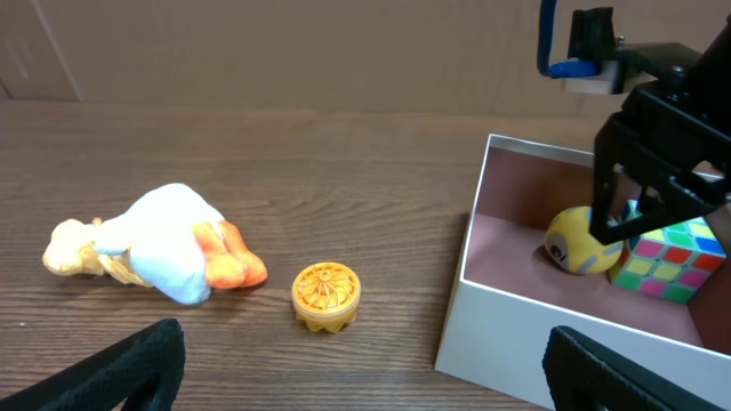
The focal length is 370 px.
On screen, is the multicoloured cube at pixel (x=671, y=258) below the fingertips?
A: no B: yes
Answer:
A: no
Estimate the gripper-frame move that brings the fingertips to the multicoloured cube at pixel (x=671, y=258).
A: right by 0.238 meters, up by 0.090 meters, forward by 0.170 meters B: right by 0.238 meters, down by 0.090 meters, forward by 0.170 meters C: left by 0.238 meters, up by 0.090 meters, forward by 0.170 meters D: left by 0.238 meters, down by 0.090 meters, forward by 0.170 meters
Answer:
B: right by 0.238 meters, down by 0.090 meters, forward by 0.170 meters
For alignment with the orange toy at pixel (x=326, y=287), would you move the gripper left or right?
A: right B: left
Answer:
B: left
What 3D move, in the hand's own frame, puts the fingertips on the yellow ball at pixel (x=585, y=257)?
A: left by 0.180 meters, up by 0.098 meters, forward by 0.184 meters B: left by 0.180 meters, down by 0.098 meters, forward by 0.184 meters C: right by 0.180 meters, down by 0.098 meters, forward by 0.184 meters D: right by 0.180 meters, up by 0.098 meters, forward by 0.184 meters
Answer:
C: right by 0.180 meters, down by 0.098 meters, forward by 0.184 meters
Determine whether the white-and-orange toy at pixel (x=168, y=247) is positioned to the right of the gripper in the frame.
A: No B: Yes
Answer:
A: No
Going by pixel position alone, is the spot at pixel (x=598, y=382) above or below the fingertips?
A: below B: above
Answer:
A: below
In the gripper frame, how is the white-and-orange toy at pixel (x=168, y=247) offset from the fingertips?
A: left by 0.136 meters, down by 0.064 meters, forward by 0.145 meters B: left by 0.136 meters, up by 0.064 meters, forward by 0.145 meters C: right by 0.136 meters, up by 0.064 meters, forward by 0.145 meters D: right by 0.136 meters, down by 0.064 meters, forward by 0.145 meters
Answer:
A: left by 0.136 meters, down by 0.064 meters, forward by 0.145 meters
